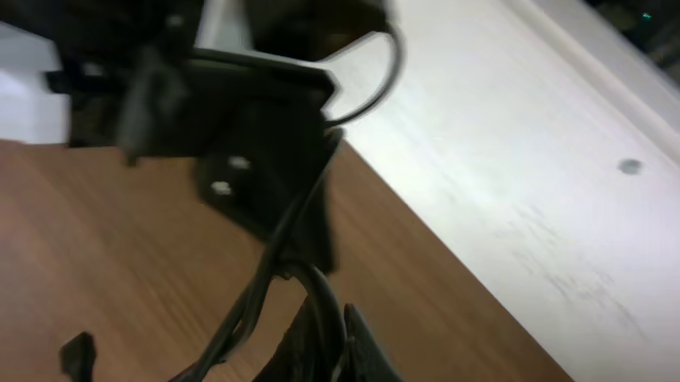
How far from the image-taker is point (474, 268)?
0.632 metres

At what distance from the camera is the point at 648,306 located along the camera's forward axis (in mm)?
443

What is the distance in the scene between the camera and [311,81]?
0.586 ft

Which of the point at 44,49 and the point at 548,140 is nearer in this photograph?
the point at 44,49

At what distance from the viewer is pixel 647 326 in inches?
18.14

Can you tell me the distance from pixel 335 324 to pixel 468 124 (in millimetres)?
451

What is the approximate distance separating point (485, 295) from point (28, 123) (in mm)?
670

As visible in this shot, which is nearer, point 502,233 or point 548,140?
point 548,140

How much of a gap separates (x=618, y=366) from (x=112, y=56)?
746 millimetres

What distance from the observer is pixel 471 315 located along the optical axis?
23.91 inches

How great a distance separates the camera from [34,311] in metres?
0.418

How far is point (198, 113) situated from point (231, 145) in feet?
0.068

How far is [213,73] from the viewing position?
13.6 cm

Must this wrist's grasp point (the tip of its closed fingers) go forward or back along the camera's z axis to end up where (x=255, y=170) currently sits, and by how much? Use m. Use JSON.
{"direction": "forward", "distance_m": 0.056}

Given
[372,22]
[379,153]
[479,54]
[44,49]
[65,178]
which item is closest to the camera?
[372,22]

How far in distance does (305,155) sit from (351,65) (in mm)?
444

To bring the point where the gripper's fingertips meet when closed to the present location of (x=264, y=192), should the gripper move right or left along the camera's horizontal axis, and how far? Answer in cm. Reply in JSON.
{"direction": "left", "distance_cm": 3.3}

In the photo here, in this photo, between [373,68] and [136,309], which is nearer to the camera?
[136,309]

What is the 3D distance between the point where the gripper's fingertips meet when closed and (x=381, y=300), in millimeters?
499

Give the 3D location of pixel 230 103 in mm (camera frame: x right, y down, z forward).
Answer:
(-44, -36, 142)

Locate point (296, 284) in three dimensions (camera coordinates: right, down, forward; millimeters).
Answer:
(-62, 146, 532)

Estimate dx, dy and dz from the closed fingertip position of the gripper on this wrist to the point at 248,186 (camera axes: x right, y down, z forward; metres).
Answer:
(-0.041, -0.037, 0.063)

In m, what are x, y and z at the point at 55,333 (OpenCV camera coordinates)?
(-0.342, 0.174, 0.415)

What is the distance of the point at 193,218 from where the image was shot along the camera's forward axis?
1.717ft

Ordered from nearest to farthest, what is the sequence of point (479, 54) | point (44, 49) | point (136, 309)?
point (44, 49) < point (479, 54) < point (136, 309)

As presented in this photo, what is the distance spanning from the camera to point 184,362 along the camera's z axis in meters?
0.445

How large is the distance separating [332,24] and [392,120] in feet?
1.475
